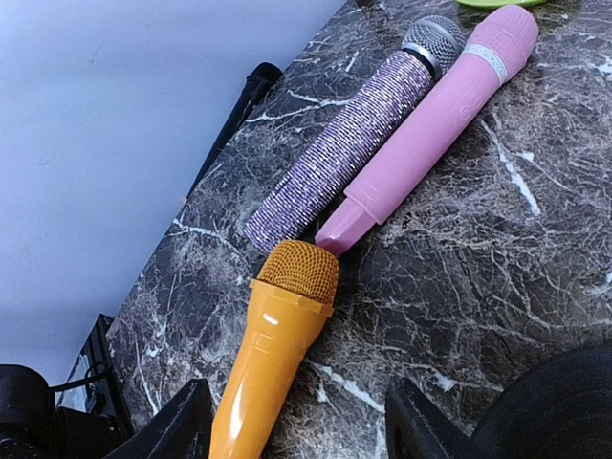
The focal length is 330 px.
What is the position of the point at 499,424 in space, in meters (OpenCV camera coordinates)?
(0.082, 0.079, 0.099)

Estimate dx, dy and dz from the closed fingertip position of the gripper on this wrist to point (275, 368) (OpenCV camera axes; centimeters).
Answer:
(-1.2, 2.2, 7.0)

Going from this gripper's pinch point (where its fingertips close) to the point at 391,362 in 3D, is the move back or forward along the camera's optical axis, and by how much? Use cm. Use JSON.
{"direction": "forward", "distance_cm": 6.6}

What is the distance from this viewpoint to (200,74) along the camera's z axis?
0.411 meters

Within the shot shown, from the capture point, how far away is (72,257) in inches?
14.85

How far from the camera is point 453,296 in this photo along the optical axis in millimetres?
156

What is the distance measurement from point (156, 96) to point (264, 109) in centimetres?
14.9

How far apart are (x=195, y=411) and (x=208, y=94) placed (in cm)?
43.9

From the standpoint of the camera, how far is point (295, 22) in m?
0.468

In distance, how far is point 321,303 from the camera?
0.170 meters

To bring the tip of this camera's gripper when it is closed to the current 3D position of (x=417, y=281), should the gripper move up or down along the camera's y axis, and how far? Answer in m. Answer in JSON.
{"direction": "up", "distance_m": 0.023}

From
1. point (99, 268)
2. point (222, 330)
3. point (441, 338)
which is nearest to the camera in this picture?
point (441, 338)

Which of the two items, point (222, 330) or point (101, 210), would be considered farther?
point (101, 210)

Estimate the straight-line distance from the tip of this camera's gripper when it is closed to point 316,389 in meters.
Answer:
0.094

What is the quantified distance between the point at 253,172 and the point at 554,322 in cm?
29.3

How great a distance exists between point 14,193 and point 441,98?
467mm

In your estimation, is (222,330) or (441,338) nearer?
(441,338)

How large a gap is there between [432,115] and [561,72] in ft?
0.388

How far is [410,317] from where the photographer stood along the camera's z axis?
0.541 ft

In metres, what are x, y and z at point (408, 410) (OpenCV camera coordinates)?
(0.029, 0.047, 0.073)

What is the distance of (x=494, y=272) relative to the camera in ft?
0.484

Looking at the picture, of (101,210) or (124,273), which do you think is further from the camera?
(124,273)

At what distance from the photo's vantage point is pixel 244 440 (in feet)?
0.508

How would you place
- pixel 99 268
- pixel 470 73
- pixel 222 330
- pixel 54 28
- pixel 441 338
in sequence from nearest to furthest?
pixel 441 338 → pixel 470 73 → pixel 222 330 → pixel 54 28 → pixel 99 268

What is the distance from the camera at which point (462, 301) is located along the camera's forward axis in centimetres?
15.2

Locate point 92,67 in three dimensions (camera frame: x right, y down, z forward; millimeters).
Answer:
(-258, -205, 322)

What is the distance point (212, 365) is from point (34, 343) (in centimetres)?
36.7
